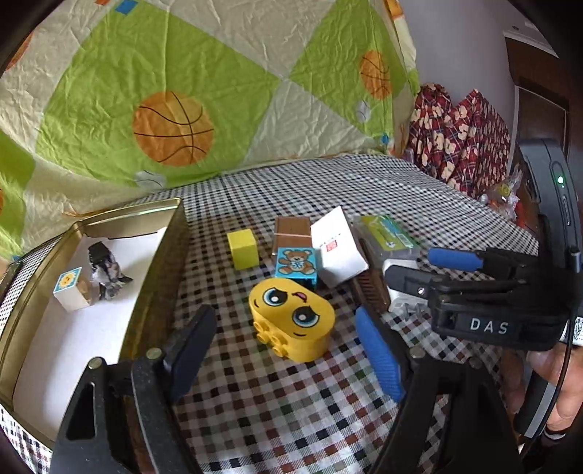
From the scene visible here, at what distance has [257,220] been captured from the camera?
300 millimetres

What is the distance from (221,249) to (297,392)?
177 mm

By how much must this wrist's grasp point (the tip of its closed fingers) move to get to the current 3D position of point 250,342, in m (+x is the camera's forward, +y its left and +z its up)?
(0.023, 0.025, -0.034)

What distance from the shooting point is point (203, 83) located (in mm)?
310

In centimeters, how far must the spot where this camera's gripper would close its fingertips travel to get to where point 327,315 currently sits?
2.9

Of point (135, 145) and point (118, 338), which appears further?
point (135, 145)

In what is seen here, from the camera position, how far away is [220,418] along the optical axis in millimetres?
105

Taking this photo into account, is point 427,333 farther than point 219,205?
No

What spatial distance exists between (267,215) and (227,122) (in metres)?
0.232

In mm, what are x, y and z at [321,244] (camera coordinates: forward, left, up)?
(204, -34, 5)

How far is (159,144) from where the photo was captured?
0.334 m

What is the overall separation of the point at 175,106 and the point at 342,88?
399mm

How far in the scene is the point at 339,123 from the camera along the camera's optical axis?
1.631 feet

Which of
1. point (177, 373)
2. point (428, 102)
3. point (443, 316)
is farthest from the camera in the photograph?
point (428, 102)

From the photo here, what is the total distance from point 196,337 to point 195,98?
417mm

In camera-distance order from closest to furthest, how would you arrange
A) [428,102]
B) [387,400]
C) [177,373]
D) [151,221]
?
[177,373]
[387,400]
[151,221]
[428,102]

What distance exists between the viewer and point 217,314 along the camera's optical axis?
0.572 ft

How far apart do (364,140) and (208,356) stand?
63.9 centimetres

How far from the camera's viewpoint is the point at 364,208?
32.4 cm

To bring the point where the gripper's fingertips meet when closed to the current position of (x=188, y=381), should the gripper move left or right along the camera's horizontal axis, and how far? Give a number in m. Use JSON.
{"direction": "left", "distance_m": 0.038}

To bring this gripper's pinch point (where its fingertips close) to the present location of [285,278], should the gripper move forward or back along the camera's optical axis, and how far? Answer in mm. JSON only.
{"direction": "forward", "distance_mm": 36}

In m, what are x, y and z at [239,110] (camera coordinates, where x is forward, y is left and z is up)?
(0.375, 0.091, 0.277)

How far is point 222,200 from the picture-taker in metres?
0.360

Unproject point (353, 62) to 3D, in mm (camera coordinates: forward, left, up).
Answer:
(412, -181, 491)

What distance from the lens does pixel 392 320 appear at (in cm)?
16.2

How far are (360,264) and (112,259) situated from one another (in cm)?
22.4

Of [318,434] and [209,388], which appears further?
[209,388]
